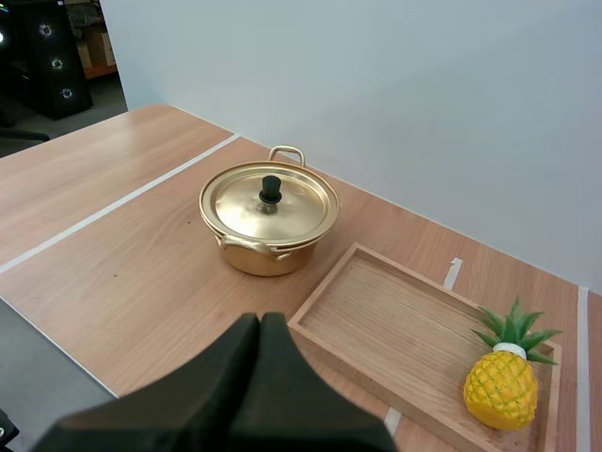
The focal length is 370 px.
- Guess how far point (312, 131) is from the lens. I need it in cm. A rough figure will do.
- Roughly 61 cm.
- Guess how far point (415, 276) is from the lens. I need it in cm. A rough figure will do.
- Roughly 45 cm.
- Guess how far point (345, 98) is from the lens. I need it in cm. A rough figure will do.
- Roughly 54 cm.
